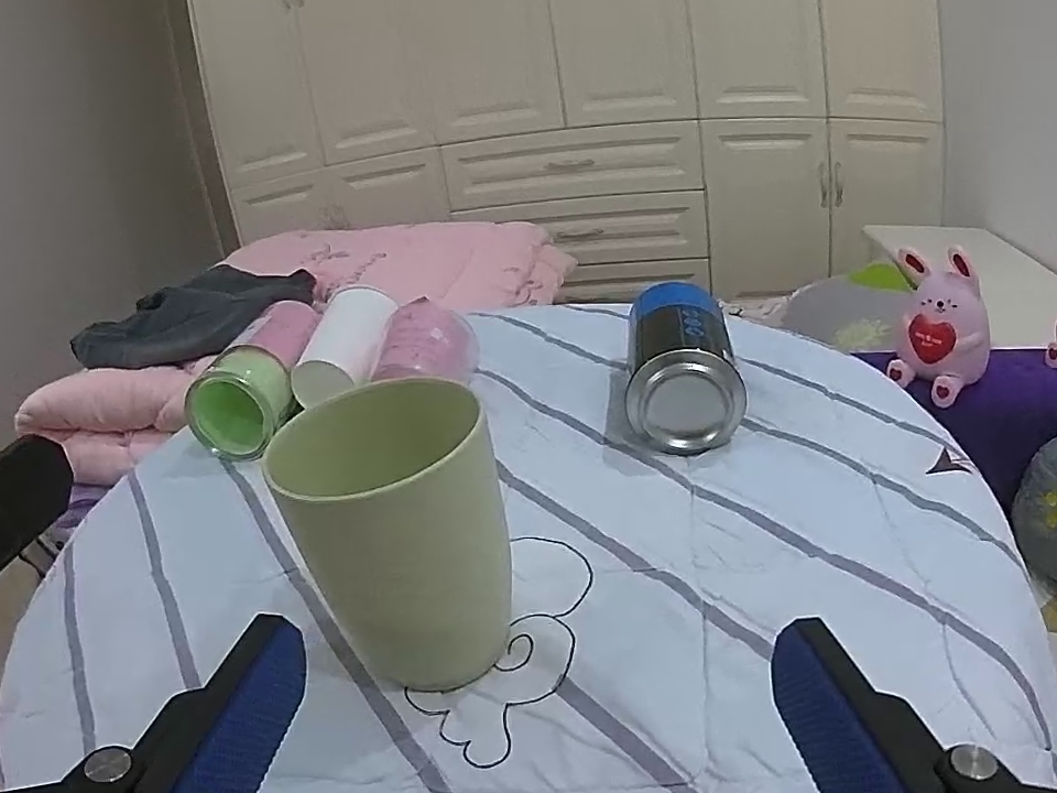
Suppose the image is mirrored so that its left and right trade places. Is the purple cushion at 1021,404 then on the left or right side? left
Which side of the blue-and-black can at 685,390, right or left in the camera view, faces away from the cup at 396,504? right
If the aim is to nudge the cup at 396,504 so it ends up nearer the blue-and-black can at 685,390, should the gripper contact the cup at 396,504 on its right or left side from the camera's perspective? left
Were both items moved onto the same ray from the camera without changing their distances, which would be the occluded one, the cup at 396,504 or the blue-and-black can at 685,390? the blue-and-black can
